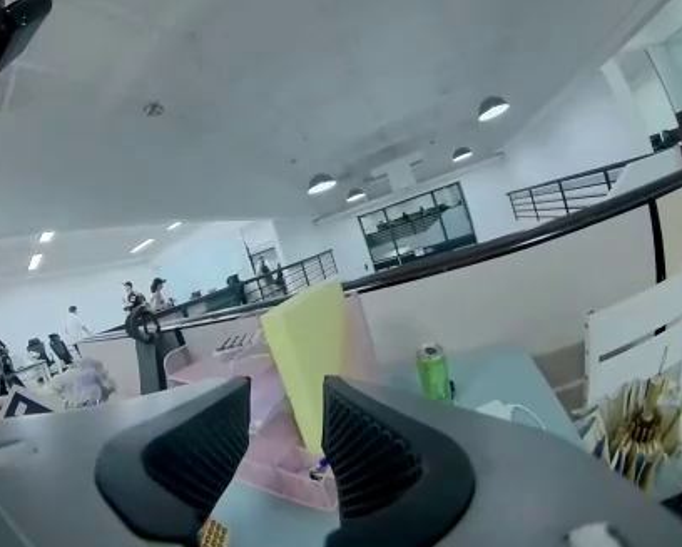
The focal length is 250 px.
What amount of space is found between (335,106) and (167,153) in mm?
2922

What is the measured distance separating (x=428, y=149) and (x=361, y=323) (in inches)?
278.92

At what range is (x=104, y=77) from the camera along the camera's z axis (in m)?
1.44

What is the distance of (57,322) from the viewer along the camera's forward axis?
11.957ft

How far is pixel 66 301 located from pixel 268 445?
738.5cm

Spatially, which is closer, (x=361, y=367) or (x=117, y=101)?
(x=361, y=367)

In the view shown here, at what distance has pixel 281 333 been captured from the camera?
368mm

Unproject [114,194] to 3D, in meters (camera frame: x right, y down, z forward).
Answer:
(-2.652, -0.925, 2.144)

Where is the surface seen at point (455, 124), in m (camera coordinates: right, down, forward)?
(3.090, -3.718, 5.822)

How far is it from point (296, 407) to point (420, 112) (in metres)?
6.33

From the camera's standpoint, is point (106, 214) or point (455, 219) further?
point (455, 219)

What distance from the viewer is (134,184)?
93.78 inches

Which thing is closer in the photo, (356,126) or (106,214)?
(106,214)

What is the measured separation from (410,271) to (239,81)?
11.125ft

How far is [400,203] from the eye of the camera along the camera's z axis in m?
7.05

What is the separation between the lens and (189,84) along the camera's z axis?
7.225 ft

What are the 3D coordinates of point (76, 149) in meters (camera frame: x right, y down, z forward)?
(-2.862, -1.369, 1.626)

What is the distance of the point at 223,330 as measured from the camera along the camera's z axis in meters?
0.94

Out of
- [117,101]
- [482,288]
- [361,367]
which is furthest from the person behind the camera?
[117,101]

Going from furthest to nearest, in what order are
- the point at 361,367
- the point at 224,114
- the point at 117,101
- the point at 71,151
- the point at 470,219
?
1. the point at 470,219
2. the point at 224,114
3. the point at 117,101
4. the point at 71,151
5. the point at 361,367

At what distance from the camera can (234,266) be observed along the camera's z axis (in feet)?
18.10

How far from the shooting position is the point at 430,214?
6974 millimetres

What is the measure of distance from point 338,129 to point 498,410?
17.730 feet
